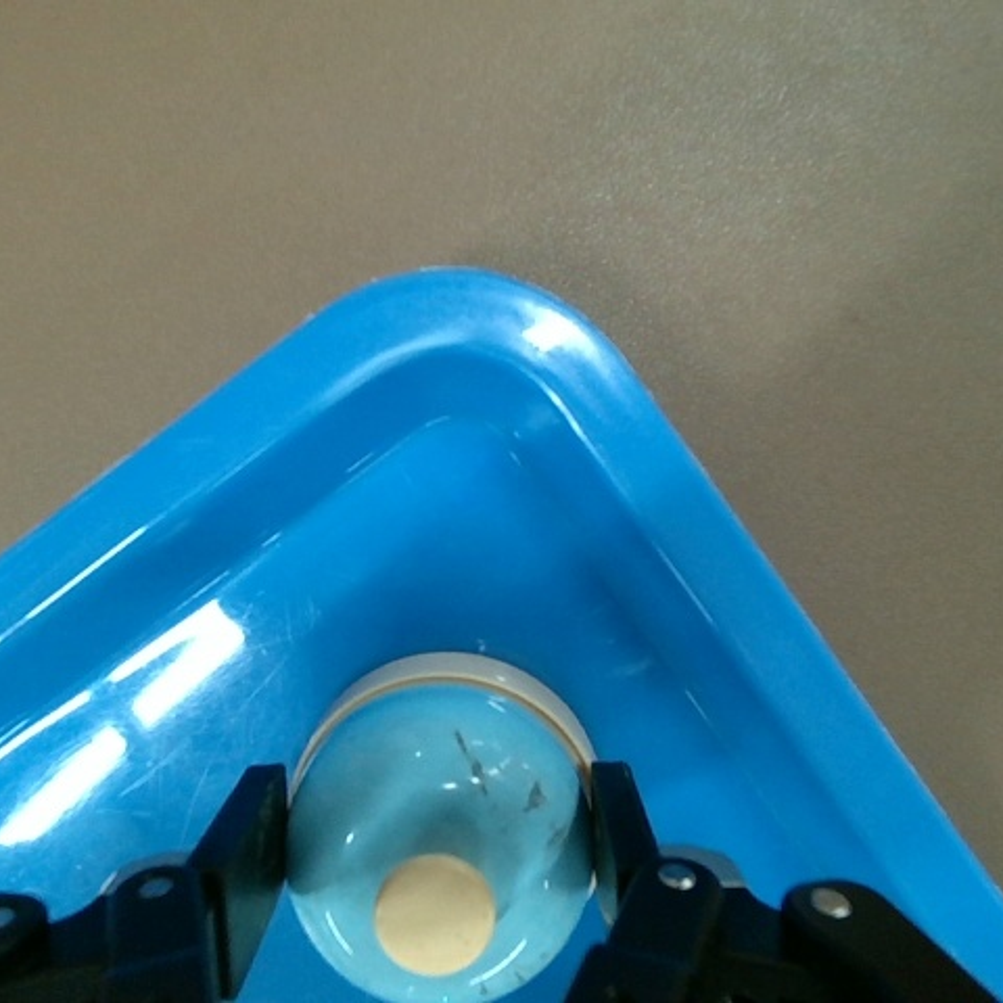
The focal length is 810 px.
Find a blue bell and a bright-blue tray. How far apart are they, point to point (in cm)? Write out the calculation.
Blue bell: pixel (437, 805), depth ≈ 12.8 cm
Bright-blue tray: pixel (506, 314), depth ≈ 13.2 cm
Offset in the image plane ≈ 8.0 cm
Depth offset = 13.2 - 12.8 = 0.4 cm
Distance = √(offset in the image plane² + depth offset²) = √(8.0² + 0.4²) = 8.0 cm
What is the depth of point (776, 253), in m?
0.161
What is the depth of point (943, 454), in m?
0.162
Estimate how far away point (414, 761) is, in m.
0.131
